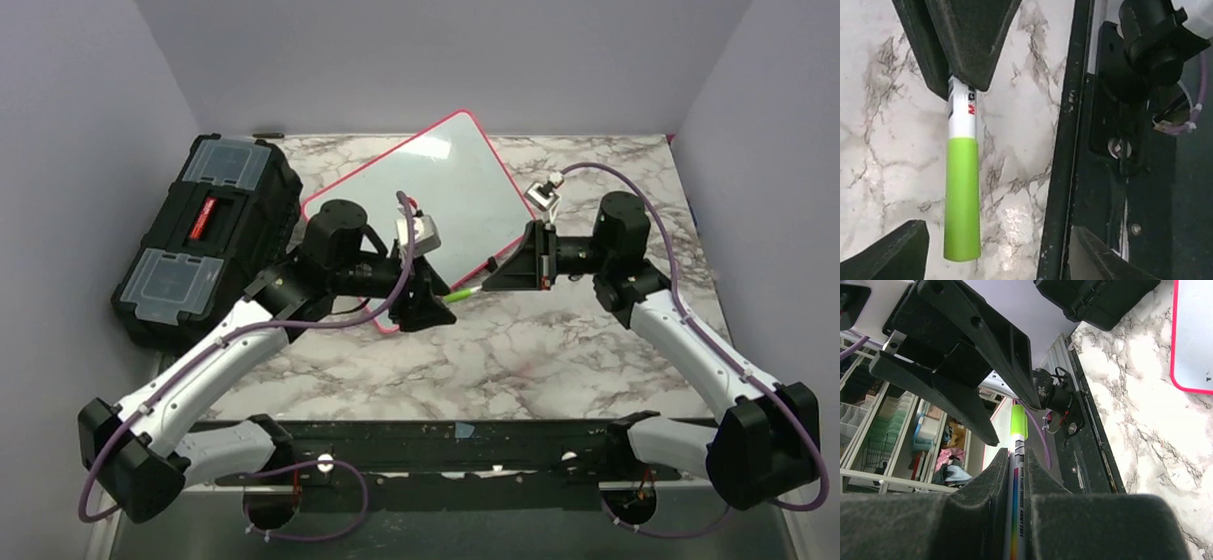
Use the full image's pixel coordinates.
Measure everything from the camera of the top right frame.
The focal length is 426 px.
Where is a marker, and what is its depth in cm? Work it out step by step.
Location: (961, 195)
Edge pixels: (962, 84), (962, 261)
Size in the image = 261 - 84 = 177 px
Actual size ≈ 6.1 cm
Depth = focal length × actual size / size in the image = 426 × 6.1 / 177 = 14.7 cm
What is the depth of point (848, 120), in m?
0.43
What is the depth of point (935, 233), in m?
0.41
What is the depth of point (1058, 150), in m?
0.49
